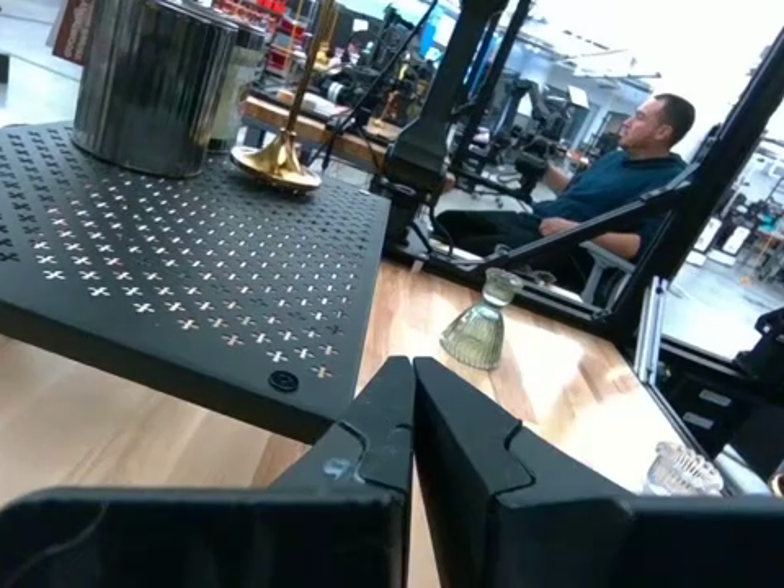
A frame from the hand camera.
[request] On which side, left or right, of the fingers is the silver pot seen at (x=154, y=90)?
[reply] Left
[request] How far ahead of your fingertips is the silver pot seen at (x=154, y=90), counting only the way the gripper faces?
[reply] Approx. 0.214 m
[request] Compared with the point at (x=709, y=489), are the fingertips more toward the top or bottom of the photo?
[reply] Top
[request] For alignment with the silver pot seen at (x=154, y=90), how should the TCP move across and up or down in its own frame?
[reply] 0.125 m to the left; 0.064 m up
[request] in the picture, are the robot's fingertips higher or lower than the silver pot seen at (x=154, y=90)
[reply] Lower
